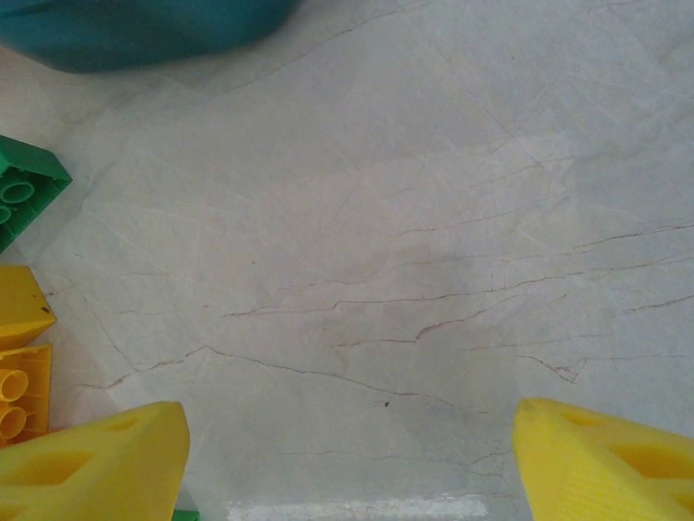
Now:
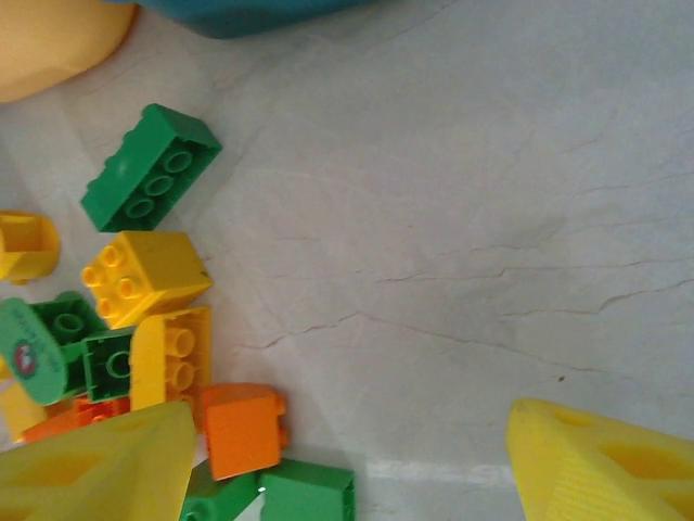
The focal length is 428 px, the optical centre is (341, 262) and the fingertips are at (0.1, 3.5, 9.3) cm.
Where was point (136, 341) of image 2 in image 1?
out of view
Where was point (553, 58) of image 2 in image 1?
[374, 115]
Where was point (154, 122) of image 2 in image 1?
out of view
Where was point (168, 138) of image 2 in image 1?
[2, 168]
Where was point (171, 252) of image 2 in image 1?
[9, 286]
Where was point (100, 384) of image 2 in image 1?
out of view
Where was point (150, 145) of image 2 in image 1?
out of view
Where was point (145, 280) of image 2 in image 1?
out of view
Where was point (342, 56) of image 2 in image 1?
[193, 100]
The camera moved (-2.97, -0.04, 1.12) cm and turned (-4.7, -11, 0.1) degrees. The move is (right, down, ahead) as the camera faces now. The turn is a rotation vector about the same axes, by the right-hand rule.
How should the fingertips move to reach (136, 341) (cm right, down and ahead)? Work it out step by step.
In image 1: out of view, so can't triangulate
Estimated depth ≈ 18.9 cm
Right of the camera = (x − centre x) × depth ÷ focal length = (136 − 341) × 18.9 ÷ 428 = -9.1 cm
Down from the camera = (y − centre y) × depth ÷ focal length = (341 − 262) × 18.9 ÷ 428 = 3.5 cm
Offset = (right, down, depth) − fingertips = (-9.1, 3.5, 18.9) − (0.1, 3.5, 9.3) = (-9.2, 0.0, 9.6) cm
Would closing now pinch that exact spot? no
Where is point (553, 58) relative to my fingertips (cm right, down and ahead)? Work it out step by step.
In image 1: (374, 115)
Lens distortion: small
Corrected for the turn = (374, 115) rotated by (4.7, 11, -0.1) degrees = (461, 68)
Parallax in x = 461 − 553 = -92 px
Pixels from centre = 461 − 341 = 120 px
Depth = (focal length × move right − pixels from centre × move ahead) ÷ parallax = (428 × (-2.97) − 120 × 1.12) ÷ (-92) = (-1271.16 − 134.4) ÷ (-92) = -1405.56 ÷ (-92) = 15.3 cm
Right of the camera = (x − centre x) × depth ÷ focal length = (553 − 341) × 15.3 ÷ 428 = 7.6 cm
Down from the camera = (y − centre y) × depth ÷ focal length = (58 − 262) × 15.3 ÷ 428 = -7.3 cm
Offset = (right, down, depth) − fingertips = (7.6, -7.3, 15.3) − (0.1, 3.5, 9.3) = (7.5, -10.8, 6.0) cm
Would closing now pinch that exact spot? no
